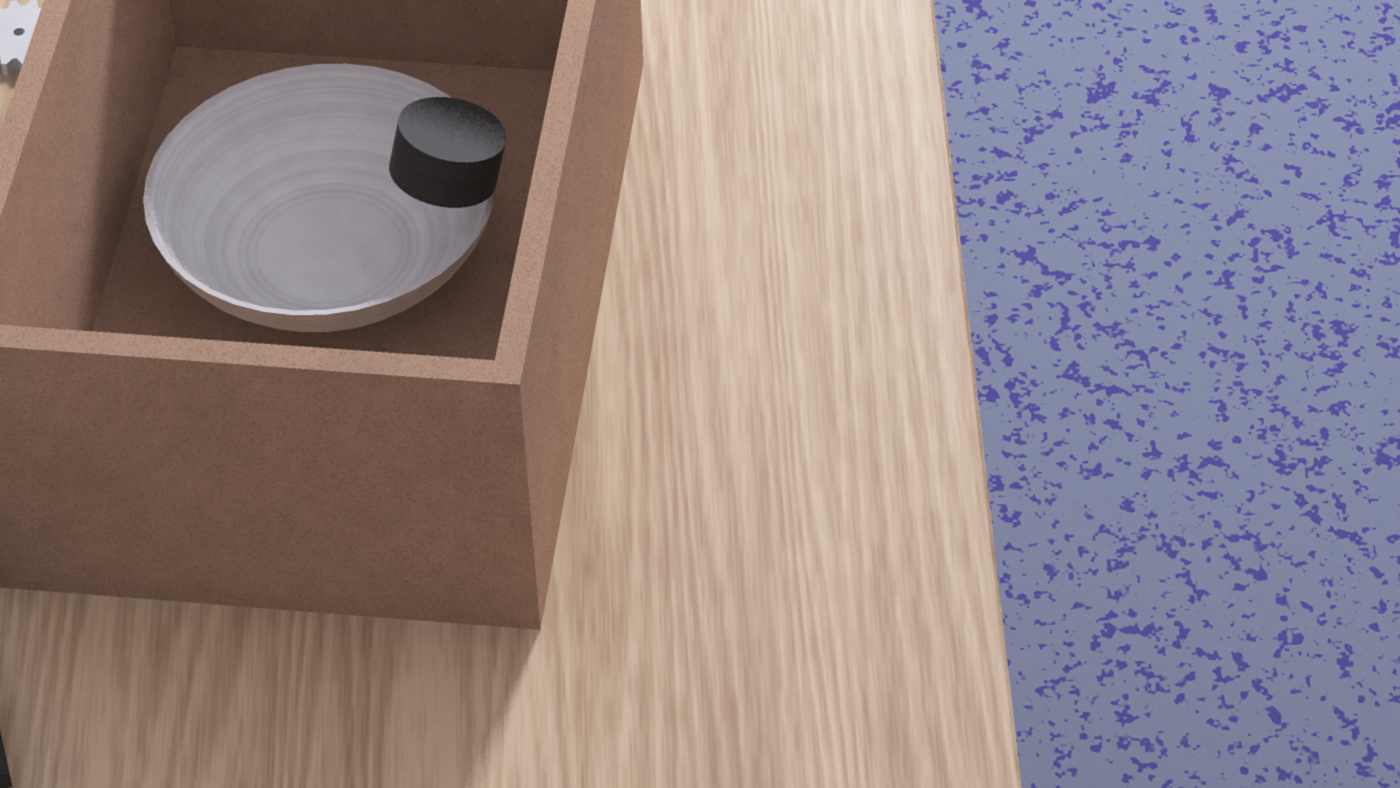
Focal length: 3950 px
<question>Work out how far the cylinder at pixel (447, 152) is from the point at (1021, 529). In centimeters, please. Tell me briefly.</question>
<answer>Roughly 94cm in a straight line.</answer>
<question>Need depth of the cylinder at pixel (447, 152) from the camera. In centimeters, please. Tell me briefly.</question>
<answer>The camera is 190cm from the cylinder at pixel (447, 152).</answer>
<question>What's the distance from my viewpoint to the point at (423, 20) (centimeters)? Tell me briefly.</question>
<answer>Estimated at 205cm.</answer>
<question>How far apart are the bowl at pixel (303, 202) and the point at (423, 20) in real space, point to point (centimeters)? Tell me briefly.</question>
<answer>Roughly 12cm.</answer>
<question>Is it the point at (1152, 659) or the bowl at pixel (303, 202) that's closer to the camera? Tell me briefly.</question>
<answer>The bowl at pixel (303, 202) sits closer.</answer>
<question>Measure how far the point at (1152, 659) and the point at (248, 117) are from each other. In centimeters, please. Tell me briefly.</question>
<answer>Looks like 92cm.</answer>
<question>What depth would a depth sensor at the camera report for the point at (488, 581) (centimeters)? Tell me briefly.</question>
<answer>The depth is 180cm.</answer>
